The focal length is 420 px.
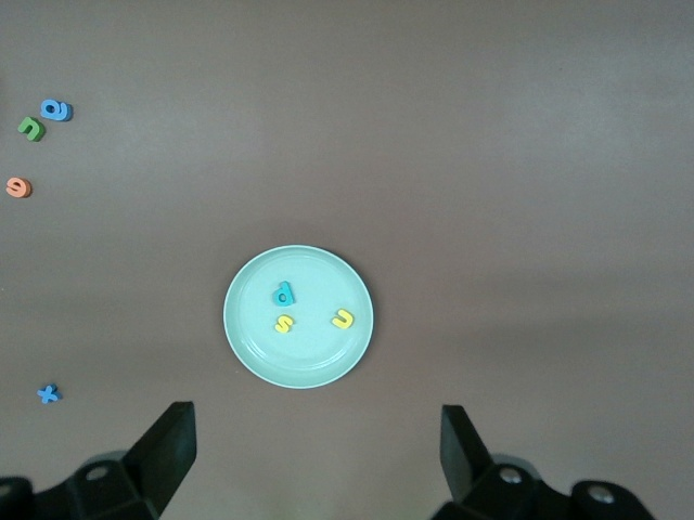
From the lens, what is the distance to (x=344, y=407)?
0.606 metres

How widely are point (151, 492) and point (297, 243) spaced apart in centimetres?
45.7

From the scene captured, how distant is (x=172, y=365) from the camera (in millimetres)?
601

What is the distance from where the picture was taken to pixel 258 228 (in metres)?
0.562

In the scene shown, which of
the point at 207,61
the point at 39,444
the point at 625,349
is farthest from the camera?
the point at 39,444

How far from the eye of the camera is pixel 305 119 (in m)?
0.536

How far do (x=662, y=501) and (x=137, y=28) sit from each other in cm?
98.1

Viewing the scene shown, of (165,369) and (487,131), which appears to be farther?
(165,369)

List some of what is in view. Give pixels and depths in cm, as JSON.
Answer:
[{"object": "green plate", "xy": [313, 356], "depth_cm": 58.6}]

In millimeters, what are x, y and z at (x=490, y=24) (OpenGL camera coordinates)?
(173, 292, -512)

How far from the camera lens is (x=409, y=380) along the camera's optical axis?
596mm

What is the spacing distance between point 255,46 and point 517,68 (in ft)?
1.080

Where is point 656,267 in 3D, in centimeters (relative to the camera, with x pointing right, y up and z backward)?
(41.4, -0.7, -56.0)

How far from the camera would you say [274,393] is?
0.605 m

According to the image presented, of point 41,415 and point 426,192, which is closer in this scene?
point 426,192

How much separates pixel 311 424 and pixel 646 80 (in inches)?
25.08

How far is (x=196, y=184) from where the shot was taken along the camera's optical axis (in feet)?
1.816

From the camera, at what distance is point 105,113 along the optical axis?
539 mm
